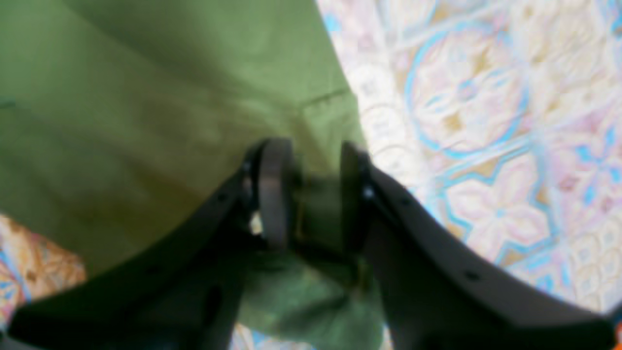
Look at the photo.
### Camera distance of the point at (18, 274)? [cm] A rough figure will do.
It's 17 cm away.

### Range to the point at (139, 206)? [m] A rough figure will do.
Looks like 0.15 m.

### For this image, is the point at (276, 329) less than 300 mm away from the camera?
Yes

